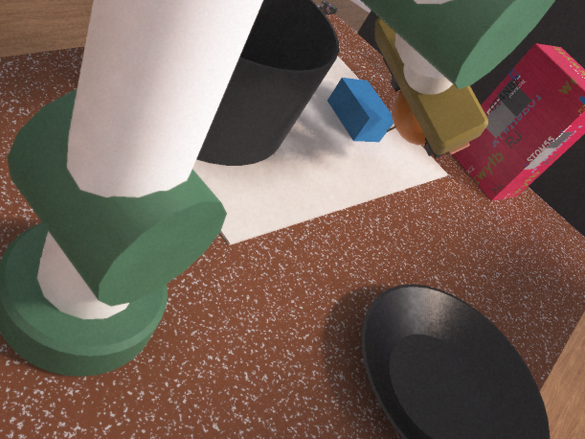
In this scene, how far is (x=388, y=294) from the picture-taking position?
0.498 metres

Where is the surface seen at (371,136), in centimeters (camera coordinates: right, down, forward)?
(9.4, -9.8, 68.9)

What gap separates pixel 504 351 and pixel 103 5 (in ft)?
1.493

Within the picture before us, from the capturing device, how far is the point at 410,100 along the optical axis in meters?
0.493

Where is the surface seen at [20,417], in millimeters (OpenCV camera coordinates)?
(-156, 114, 321)

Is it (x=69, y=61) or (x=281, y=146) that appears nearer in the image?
(x=69, y=61)

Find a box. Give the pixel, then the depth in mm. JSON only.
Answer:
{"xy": [533, 121], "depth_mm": 688}

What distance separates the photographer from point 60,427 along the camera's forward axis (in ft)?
1.075

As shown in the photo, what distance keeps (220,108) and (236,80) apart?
0.032 meters

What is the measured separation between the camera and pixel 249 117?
0.503 meters

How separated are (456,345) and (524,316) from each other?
0.129m

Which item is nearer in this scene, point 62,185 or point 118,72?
point 118,72

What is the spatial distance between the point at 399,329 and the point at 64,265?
0.299 meters

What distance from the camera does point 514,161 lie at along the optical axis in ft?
2.333

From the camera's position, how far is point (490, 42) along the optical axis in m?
0.320

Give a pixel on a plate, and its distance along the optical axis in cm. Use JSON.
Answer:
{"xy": [453, 382], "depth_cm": 49.4}

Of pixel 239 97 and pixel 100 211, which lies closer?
pixel 100 211

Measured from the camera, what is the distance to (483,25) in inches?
11.79

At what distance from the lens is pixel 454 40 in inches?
12.30
